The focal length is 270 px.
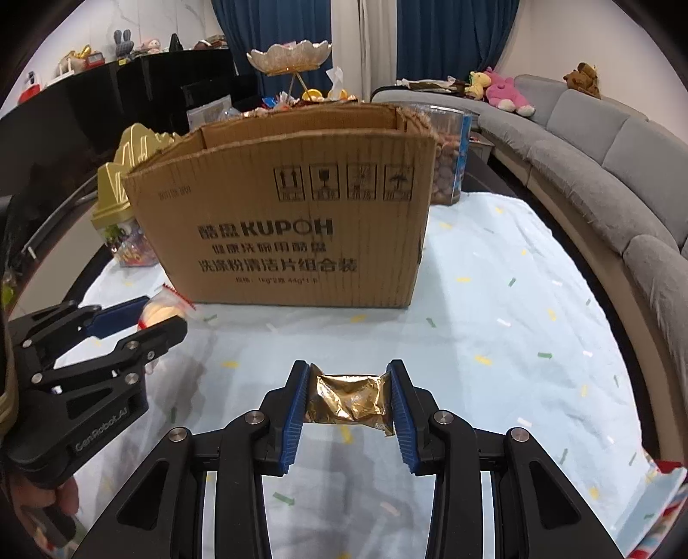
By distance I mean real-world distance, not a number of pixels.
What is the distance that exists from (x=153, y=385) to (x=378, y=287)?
0.221m

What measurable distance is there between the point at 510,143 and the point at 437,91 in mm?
887

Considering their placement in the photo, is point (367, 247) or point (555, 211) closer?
point (367, 247)

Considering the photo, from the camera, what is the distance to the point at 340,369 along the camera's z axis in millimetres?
197

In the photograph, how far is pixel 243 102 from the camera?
161.9 cm

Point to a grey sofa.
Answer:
[602,142]

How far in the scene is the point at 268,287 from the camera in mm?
218

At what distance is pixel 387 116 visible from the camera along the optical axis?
22.5 centimetres

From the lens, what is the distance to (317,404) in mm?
102

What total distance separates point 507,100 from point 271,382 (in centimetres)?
237.8

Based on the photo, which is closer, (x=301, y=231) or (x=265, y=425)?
(x=265, y=425)

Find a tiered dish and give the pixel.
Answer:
(297,58)

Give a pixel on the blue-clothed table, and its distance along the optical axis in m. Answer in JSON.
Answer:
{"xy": [494, 301], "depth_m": 0.233}

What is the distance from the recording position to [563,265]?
0.865ft

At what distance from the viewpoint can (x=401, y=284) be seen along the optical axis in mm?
207

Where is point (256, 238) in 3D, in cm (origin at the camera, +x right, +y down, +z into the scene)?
(-6.6, -4.1, 17.9)

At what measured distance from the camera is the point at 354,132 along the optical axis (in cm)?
12.2

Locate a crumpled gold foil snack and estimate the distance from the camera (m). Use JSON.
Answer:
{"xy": [351, 397], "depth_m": 0.101}

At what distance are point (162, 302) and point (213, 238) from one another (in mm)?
62

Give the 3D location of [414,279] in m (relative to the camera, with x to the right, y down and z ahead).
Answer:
(0.052, -0.013, 0.204)
